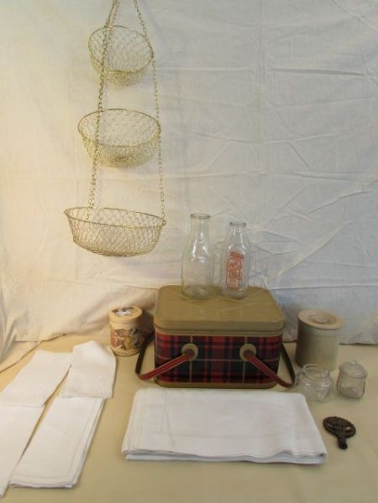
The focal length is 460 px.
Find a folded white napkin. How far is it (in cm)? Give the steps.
Position in the image: (223, 427)
Edge pixels: (128, 423), (318, 432)
Apparent size = sqrt((318 - 128)^2 + (432 - 423)^2) = 190 px
Actual size ≈ 43.5 cm
Distance = focal length * actual size / apparent size = 460 * 43.5 / 190 = 105.3 cm
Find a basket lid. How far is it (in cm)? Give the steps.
Position in the image: (217, 312)
Edge pixels: (155, 310), (281, 313)
Apparent size = sqrt((281 - 155)^2 + (313 - 310)^2) = 126 px
Actual size ≈ 33.1 cm
Distance = focal length * actual size / apparent size = 460 * 33.1 / 126 = 120.8 cm
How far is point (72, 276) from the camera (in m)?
1.40
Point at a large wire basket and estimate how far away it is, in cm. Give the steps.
Position in the image: (114, 230)
Edge pixels: (70, 225), (159, 235)
Apparent size = sqrt((159 - 70)^2 + (235 - 225)^2) = 90 px
Actual size ≈ 24.7 cm
Distance = focal length * actual size / apparent size = 460 * 24.7 / 90 = 126.2 cm
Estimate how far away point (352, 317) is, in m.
1.44
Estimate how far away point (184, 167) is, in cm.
133.0
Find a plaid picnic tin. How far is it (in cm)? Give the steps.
Position in the image: (217, 338)
Edge pixels: (155, 338), (281, 339)
Apparent size = sqrt((281 - 155)^2 + (339 - 338)^2) = 126 px
Actual size ≈ 32.6 cm
Distance = focal length * actual size / apparent size = 460 * 32.6 / 126 = 119.0 cm
